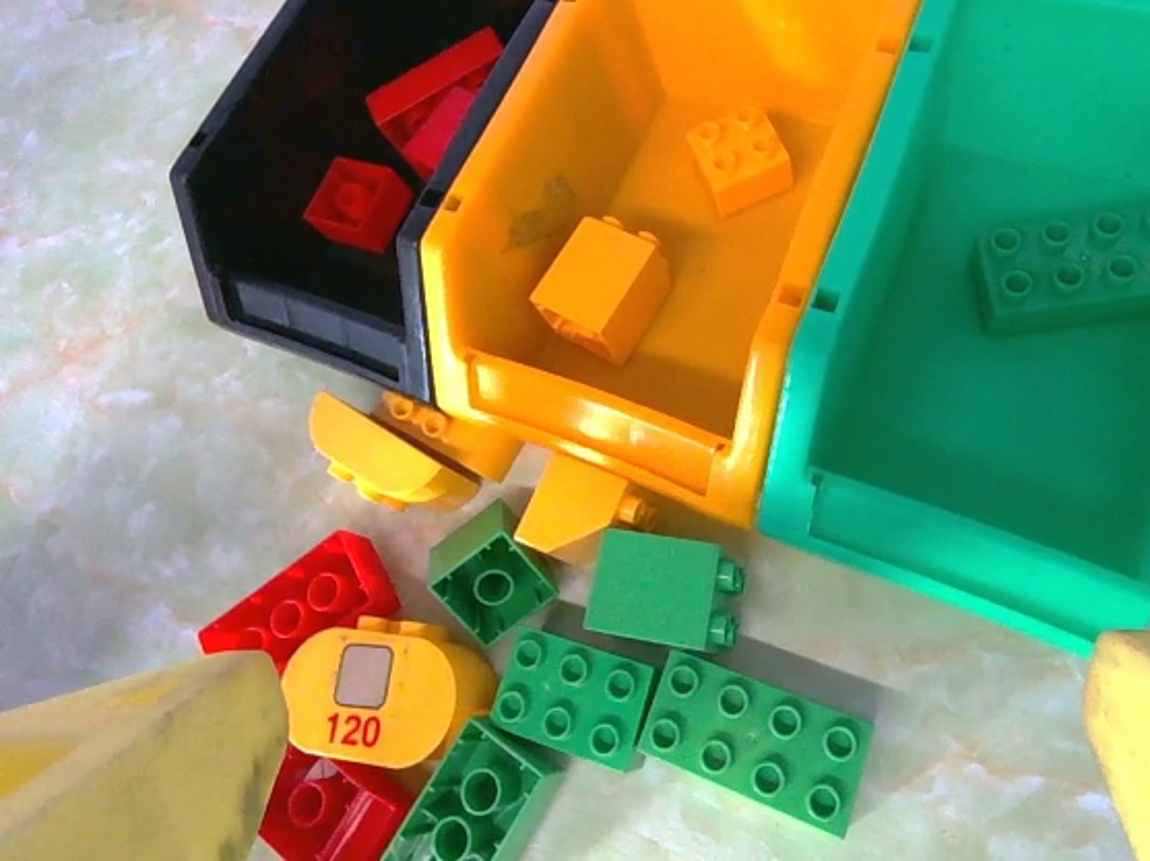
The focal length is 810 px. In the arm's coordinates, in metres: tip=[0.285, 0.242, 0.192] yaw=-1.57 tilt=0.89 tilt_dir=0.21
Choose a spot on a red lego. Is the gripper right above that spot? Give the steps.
Red lego: at (337, 583)
Spot straight below the gripper: (816, 713)
Offset right in the image ≈ -0.161 m
Offset up in the image ≈ 0.045 m
Image right, in the arm's axes = (cos(yaw), sin(yaw)) = (cos(-1.57), sin(-1.57)) = (0.001, -1.000)
Image up, in the arm's axes = (-sin(yaw), cos(yaw)) = (1.000, 0.001)
Move = offset right · image right + offset up · image up = -0.161 · (0.001, -1.000) + 0.045 · (1.000, 0.001) = (0.045, 0.161) m
Goal = tip + move = (0.285, 0.242) + (0.045, 0.161) = (0.330, 0.403) m
Distance to move = √(0.045² + 0.161²) = 0.167 m
Lined up (within 0.02 m)? 0.167 ≥ 0.02, so no
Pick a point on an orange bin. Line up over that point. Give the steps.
Orange bin: at (672, 34)
Spot straight below the gripper: (816, 713)
Offset right in the image ≈ -0.031 m
Offset up in the image ≈ 0.245 m
Image right, in the arm's axes = (cos(yaw), sin(yaw)) = (cos(-1.57), sin(-1.57)) = (0.001, -1.000)
Image up, in the arm's axes = (-sin(yaw), cos(yaw)) = (1.000, 0.001)
Move = offset right · image right + offset up · image up = -0.031 · (0.001, -1.000) + 0.245 · (1.000, 0.001) = (0.245, 0.031) m
Goal = tip + move = (0.285, 0.242) + (0.245, 0.031) = (0.530, 0.273) m
Distance to move = √(0.245² + 0.031²) = 0.247 m
Lined up to begin with (within 0.02 m)? 0.247 ≥ 0.02, so no
